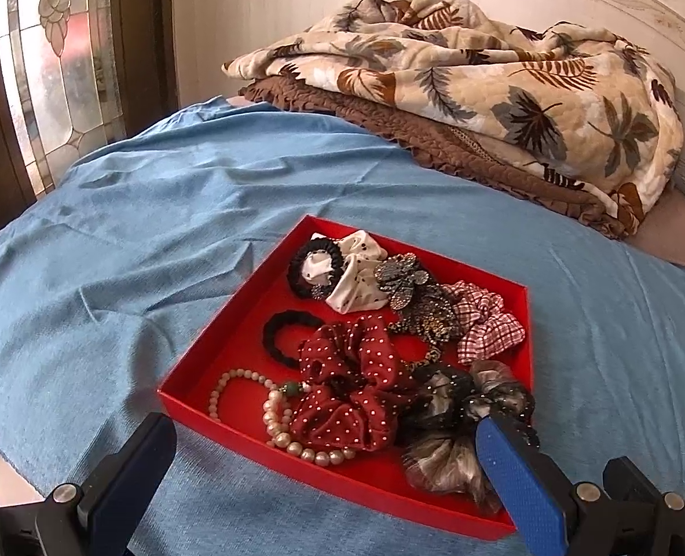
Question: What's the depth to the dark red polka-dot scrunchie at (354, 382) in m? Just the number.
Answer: 0.215

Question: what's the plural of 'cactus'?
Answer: cacti or cactuses

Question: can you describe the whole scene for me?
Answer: an open red box holding hair accessories and beads rests on a wrinkled blue cover. behind it there's a bunched-up cream blanket with a leaf pattern and a brown ruffled cover, and patterned glass panes show at the upper left. two gripper jaws with blue pads reach in from the bottom.

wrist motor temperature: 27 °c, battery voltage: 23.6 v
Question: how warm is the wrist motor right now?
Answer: 27 °c

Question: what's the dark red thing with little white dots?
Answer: it's a fabric scrunchie.

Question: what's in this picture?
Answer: a shallow red box of scrunchies, hair ties and beaded jewellery sits on a blue cloth, with the gripper's jaws at the bottom edge.

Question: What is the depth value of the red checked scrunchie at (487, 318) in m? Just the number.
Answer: 0.290

